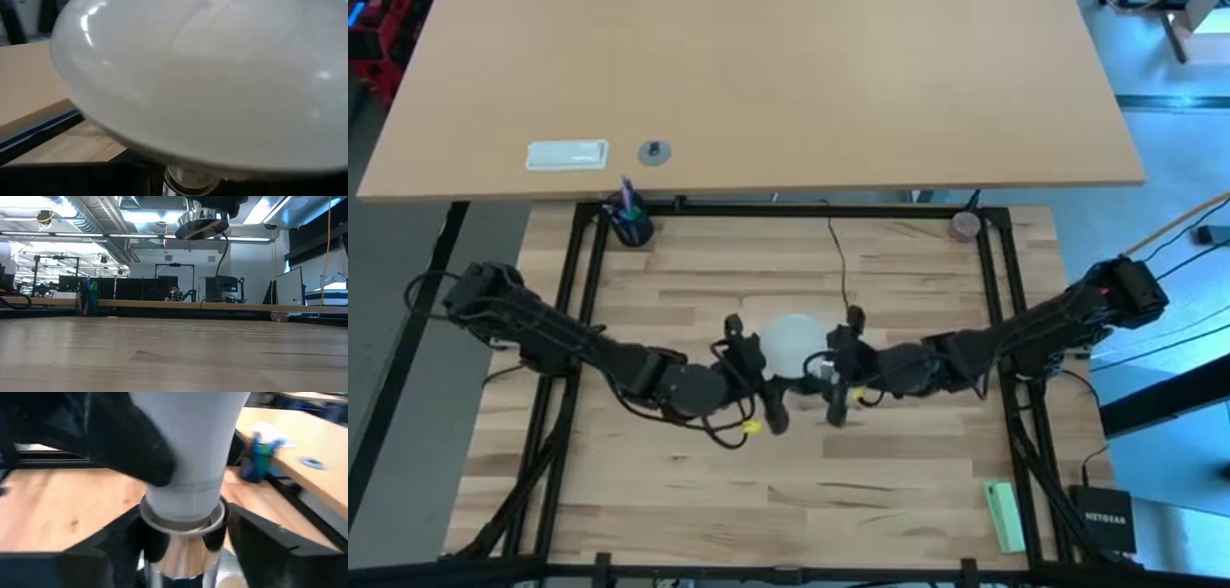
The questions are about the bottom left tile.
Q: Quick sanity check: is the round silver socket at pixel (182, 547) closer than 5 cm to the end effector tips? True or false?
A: true
